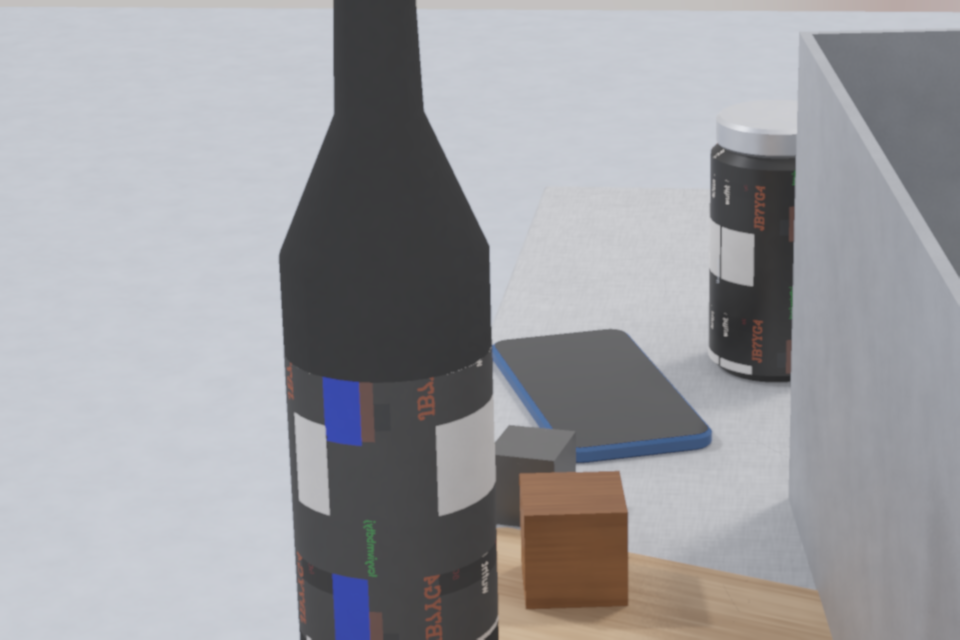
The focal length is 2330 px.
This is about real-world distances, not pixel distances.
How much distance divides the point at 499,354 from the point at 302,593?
15.59 inches

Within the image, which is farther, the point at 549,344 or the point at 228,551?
the point at 228,551

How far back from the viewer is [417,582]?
0.84 meters

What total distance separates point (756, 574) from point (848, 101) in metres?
0.23

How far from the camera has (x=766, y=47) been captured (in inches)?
201.05

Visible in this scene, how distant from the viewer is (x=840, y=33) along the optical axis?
100.2 cm

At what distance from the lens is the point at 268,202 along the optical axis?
408.9 cm

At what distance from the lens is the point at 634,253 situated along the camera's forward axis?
1.43 m

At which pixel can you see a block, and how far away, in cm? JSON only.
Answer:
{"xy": [574, 540], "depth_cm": 96.6}

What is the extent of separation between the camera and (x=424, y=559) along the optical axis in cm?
83.8

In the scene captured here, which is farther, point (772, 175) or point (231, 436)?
point (231, 436)

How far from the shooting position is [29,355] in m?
3.39

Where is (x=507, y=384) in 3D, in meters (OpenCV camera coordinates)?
(0.014, 0.034, 1.225)

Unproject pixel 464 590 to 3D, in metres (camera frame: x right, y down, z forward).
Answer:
(-0.006, 0.099, 0.851)

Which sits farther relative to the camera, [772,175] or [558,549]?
[772,175]

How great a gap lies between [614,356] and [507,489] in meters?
0.20

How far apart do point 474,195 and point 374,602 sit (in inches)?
128.84

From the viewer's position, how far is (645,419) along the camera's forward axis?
1153 mm
